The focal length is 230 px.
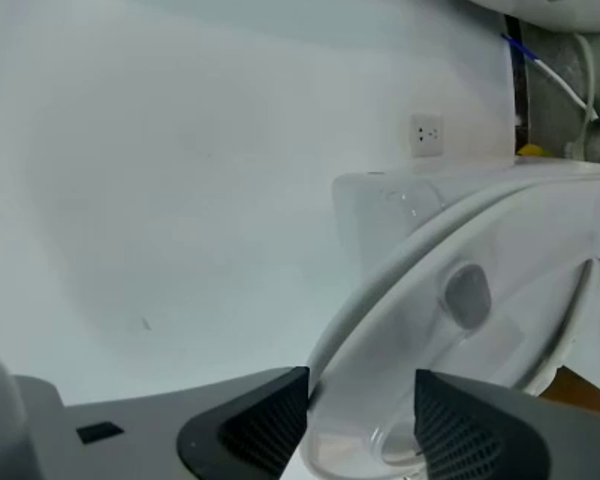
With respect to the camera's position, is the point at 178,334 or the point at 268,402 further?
the point at 178,334

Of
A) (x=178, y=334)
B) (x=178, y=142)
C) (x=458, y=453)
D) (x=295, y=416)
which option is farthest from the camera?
(x=178, y=334)

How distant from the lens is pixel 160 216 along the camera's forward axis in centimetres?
34.1

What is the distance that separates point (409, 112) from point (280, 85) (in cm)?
24.2

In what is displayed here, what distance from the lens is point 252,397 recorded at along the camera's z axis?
0.065 m

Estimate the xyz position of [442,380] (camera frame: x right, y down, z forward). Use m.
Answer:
(0.051, 0.053, 0.063)

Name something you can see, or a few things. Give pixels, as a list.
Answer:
- toilet seat (513,257)

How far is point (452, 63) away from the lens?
360 mm

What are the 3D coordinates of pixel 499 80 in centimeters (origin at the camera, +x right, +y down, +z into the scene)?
(48.8, -45.5, 38.7)

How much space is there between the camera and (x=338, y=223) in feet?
1.323

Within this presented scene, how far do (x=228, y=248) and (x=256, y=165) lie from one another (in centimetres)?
13.9

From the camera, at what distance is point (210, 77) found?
11.94 inches

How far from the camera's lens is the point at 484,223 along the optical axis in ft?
0.299

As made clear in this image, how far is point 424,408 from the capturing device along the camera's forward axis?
0.226 feet

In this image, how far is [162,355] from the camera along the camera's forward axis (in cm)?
39.4

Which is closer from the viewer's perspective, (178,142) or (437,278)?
(437,278)

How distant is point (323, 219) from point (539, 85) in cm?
77.7
